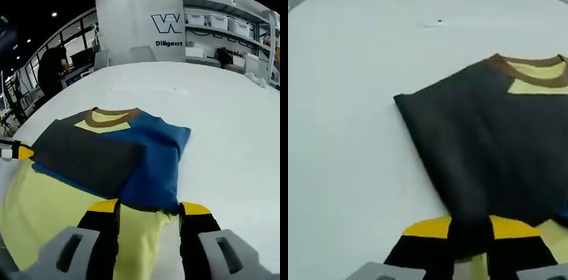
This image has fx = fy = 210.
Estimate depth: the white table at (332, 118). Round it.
The camera is 7in from the white table at (332, 118).

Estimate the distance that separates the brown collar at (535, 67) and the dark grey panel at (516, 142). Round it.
approx 5in

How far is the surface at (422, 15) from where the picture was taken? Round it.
Its depth is about 14in.

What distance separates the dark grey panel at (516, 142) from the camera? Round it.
Somewhere near 6in.

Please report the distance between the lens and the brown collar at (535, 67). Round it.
Close to 9in.

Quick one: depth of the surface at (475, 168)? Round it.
I'd say 6in.

